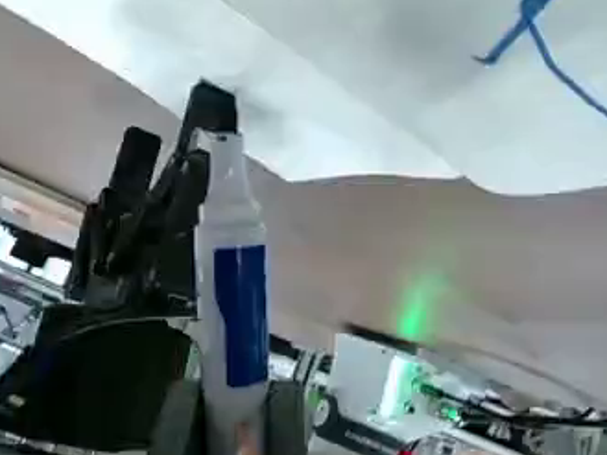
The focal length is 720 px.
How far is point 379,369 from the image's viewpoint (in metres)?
0.952

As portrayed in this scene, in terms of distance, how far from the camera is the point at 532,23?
0.647ft

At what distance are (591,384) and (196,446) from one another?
2.271ft

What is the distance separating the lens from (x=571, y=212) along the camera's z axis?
0.339 metres

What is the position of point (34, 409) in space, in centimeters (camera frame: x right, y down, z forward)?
(-10.5, 7.1, 28.2)

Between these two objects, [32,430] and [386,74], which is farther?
[32,430]

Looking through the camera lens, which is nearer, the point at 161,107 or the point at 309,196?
the point at 161,107

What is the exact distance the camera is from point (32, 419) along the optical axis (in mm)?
280

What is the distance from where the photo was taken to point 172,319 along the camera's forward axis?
310 millimetres

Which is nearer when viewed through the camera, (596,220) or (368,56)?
(368,56)

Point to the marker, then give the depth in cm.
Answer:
(226, 323), 14.2 cm

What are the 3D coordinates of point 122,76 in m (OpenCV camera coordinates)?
(-0.093, -0.078, 0.360)

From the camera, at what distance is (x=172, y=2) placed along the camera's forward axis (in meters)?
0.260

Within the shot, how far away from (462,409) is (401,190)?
0.637 meters

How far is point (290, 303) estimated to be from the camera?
101.0 centimetres

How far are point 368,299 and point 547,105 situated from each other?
0.536 meters

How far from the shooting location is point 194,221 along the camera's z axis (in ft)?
0.988

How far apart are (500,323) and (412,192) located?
28.0 cm
